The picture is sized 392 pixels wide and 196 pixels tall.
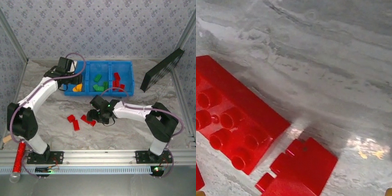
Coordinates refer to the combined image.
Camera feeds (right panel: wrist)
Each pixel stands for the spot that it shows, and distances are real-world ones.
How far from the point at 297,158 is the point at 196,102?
0.063 meters

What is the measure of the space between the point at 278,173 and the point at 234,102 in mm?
41

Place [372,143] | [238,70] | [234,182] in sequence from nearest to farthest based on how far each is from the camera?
[372,143], [238,70], [234,182]

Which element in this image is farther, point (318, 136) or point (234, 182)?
point (234, 182)

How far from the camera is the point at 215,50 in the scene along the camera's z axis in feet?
0.442

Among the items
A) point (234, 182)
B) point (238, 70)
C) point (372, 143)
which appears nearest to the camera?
point (372, 143)

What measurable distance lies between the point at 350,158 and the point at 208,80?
0.082 m

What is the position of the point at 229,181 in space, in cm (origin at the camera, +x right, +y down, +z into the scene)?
(-4.5, 5.8, 16.0)

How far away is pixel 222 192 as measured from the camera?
16.6 cm

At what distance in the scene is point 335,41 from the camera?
0.349 ft

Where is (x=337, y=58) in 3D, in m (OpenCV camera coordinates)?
(0.019, -0.018, 0.108)

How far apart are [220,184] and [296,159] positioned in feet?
0.291

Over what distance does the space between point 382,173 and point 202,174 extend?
0.126 m

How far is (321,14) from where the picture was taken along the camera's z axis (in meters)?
0.106

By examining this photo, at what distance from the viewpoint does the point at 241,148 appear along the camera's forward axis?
121mm

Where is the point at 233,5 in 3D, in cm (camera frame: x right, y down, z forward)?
(-3.1, -4.7, 12.3)

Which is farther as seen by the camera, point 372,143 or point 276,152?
point 276,152

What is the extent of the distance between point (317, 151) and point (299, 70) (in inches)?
1.62

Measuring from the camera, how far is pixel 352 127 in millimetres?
113

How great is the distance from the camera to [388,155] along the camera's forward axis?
0.110m

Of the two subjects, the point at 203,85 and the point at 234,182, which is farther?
the point at 234,182

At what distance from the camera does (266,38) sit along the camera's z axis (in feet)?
0.393

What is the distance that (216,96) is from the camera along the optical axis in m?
0.119
